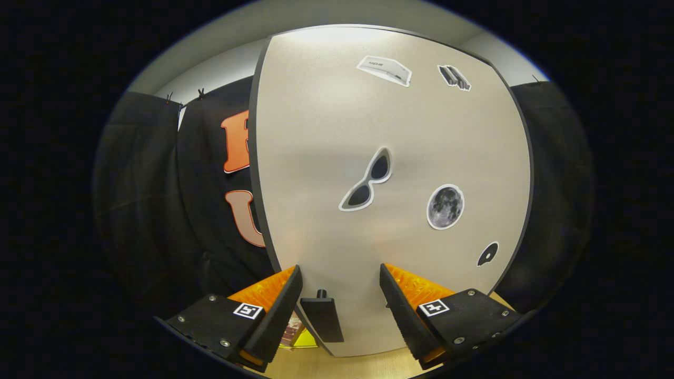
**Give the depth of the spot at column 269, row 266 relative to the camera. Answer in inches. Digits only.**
25.4

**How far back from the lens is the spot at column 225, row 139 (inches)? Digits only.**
20.6

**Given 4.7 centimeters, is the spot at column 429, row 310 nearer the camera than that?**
no

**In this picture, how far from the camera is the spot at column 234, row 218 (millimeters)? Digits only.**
589

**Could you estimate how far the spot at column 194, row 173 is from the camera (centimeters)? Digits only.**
52.8

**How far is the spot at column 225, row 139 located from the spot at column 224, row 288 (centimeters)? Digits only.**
78.9

